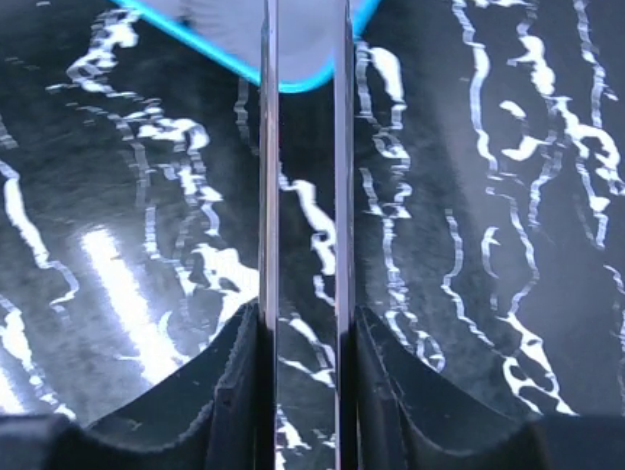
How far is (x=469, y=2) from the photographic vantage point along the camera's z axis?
26.4 centimetres

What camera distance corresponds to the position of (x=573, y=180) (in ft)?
0.94

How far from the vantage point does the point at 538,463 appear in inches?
1.34

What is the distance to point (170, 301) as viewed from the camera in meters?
0.30

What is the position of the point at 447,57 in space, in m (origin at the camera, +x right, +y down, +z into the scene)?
(0.064, -0.084, 0.271)

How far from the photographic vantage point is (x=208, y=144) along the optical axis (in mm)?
281

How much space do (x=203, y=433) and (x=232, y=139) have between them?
0.22 meters

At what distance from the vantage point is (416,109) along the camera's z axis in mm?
277

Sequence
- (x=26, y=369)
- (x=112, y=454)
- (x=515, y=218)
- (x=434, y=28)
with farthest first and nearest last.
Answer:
(x=26, y=369)
(x=515, y=218)
(x=434, y=28)
(x=112, y=454)

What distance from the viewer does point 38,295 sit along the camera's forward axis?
30.1cm

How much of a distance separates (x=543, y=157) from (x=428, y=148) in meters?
0.06

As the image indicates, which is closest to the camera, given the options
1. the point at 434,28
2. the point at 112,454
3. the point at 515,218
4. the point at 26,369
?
the point at 112,454

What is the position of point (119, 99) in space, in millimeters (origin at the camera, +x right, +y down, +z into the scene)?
(-93, -65, 275)

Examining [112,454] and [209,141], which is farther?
[209,141]

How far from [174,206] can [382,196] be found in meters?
0.10

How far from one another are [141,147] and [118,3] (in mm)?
66

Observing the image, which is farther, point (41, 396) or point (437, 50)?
point (41, 396)

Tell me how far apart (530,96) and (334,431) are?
20.9 centimetres

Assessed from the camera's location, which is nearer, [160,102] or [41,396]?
[160,102]

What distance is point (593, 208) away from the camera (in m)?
0.29

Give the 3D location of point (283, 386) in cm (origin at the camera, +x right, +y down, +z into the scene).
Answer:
(-1.6, 8.5, 31.7)

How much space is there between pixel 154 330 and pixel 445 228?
16.4 cm

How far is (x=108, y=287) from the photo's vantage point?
30.0 centimetres
